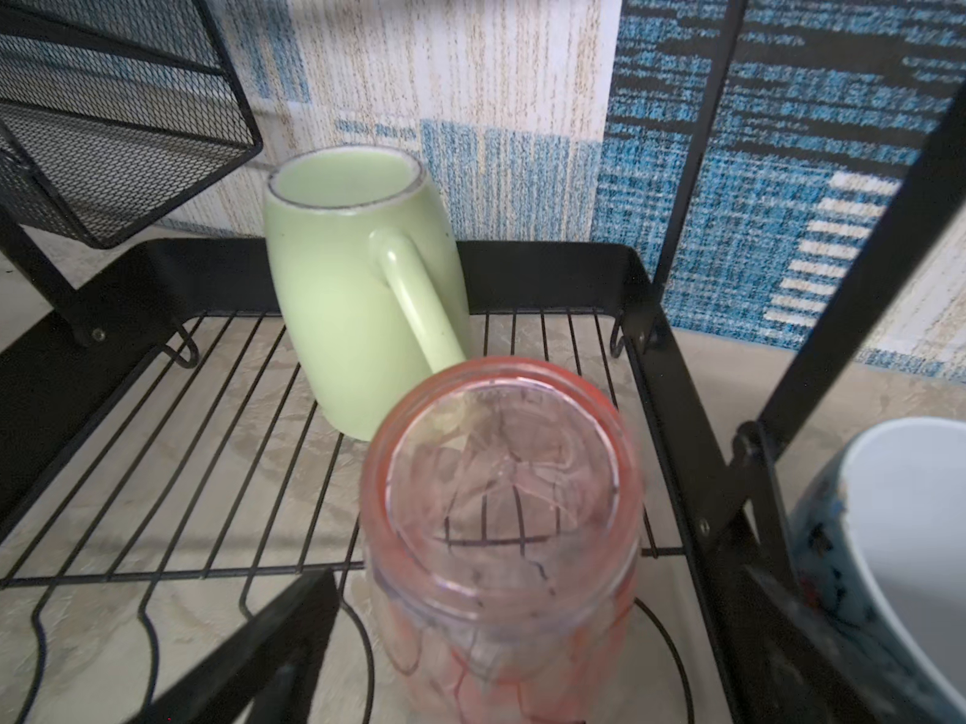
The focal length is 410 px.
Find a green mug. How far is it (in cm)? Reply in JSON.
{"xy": [365, 268], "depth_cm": 14.6}
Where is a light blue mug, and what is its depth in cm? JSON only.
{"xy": [957, 544], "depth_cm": 13.0}
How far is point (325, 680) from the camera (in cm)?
15.5
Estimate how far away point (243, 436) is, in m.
0.22
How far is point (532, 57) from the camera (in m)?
0.25
